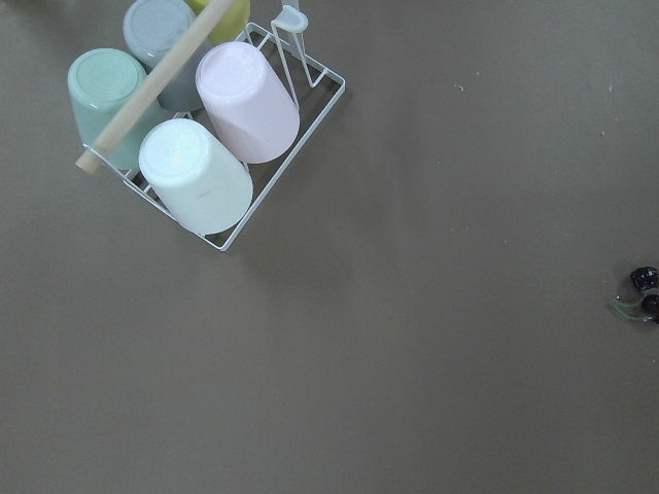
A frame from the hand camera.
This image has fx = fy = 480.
[request] Can you estimate how far the point at (475, 58) is from the point at (486, 149) (m)?
[reply] 0.108
[request] how far is the point at (561, 186) from the point at (99, 197) in real life
Measure in m.
[reply] 0.489
[request] Where along the depth axis is the point at (486, 149), counting from the camera (m)?
[reply] 0.513
[request] Estimate the distance from the camera to the point at (561, 186). Measure in m.
[reply] 0.504
[request] Under 0.33 m from the camera, the point at (51, 428)?
[reply] no
[request] Please report the distance between the lens and the point at (475, 58). Measure in m.
[reply] 0.533
